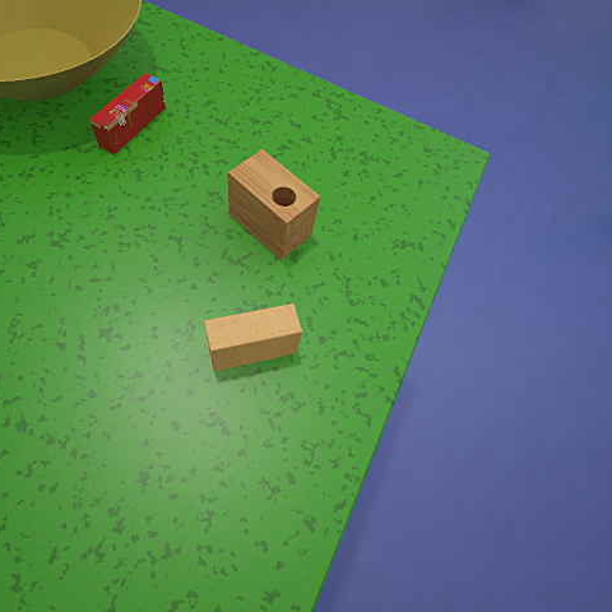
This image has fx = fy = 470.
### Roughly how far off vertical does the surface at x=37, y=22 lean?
About 50 deg.

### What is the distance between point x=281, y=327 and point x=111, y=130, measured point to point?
About 24.7 centimetres.

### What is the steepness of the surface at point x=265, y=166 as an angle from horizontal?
About 0 deg.

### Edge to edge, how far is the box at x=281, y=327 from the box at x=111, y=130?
About 21.1 centimetres.

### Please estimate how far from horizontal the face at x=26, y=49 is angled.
About 0 deg.

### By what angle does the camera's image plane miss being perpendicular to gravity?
About 27 deg.

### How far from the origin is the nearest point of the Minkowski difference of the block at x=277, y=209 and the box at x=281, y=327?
About 6.5 centimetres.

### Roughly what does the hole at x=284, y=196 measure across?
About 2.0 centimetres.

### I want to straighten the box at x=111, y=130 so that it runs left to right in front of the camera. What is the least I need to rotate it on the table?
About 61 deg.

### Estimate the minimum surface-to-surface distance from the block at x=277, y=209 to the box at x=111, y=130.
About 12.4 centimetres.

